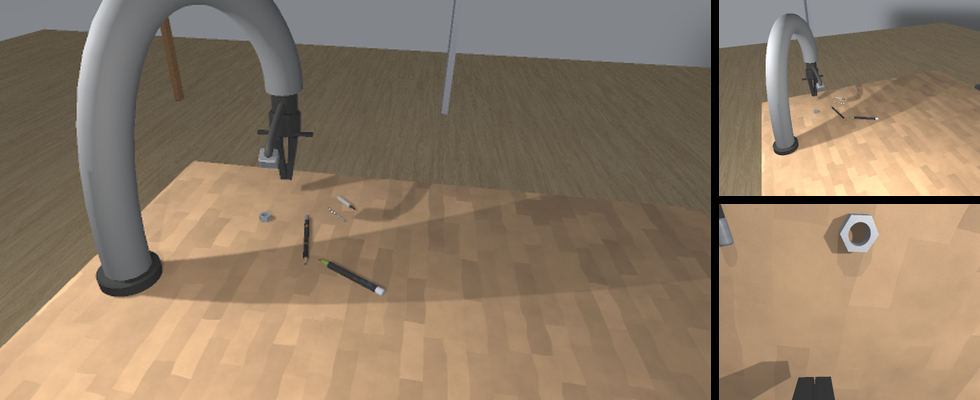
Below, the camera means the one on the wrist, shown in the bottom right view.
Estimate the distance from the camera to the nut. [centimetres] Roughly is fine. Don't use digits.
eleven centimetres
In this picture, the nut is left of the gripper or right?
right
